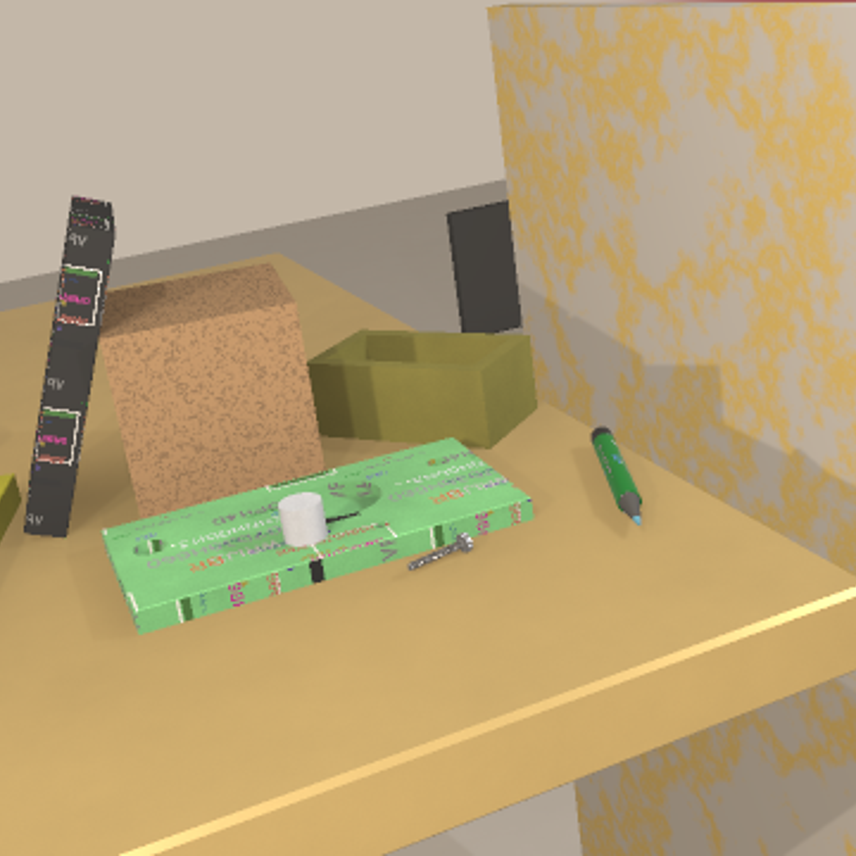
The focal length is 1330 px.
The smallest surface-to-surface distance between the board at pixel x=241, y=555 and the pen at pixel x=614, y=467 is 3.0 centimetres.
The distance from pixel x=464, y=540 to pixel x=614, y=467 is 7.1 centimetres.
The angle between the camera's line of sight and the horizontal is 20 deg.
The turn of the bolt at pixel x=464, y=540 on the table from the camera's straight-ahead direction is 57 deg.
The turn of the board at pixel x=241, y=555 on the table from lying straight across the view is 21 deg.
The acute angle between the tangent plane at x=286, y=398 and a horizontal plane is 90 deg.
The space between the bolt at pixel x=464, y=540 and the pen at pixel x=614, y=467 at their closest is 5.6 centimetres.
